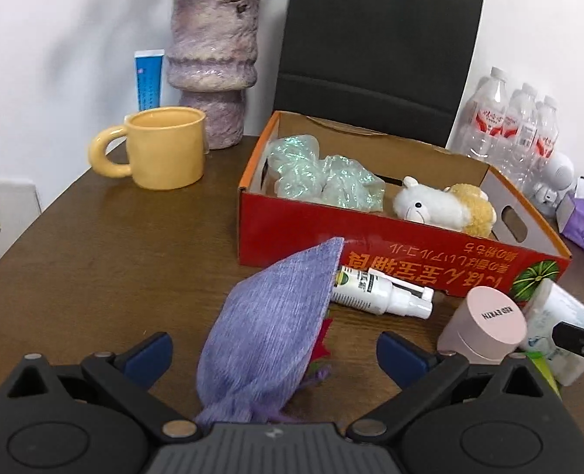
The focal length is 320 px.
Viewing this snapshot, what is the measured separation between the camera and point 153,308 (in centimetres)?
21.9

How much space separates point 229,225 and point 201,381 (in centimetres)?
18.5

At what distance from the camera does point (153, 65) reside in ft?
1.322

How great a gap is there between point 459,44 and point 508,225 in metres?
0.251

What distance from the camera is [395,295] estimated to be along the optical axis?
235 millimetres

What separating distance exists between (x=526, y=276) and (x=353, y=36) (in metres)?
0.344

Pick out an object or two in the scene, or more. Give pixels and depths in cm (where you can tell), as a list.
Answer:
- soft purple pouch (273,336)
- wooden worktop (113,258): 25.3 cm

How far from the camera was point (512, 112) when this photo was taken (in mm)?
468

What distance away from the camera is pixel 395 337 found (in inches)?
5.08

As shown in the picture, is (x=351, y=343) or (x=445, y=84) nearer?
(x=351, y=343)

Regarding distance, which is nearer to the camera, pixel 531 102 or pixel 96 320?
pixel 96 320

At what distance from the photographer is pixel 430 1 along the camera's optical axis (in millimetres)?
313

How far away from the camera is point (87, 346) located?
18.1cm

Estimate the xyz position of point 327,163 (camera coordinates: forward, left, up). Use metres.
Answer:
(0.336, -0.037, 0.077)

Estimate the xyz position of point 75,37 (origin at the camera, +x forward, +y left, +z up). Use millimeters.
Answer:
(432, 409, 396)

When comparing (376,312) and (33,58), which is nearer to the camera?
(376,312)

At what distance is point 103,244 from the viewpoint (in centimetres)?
26.6
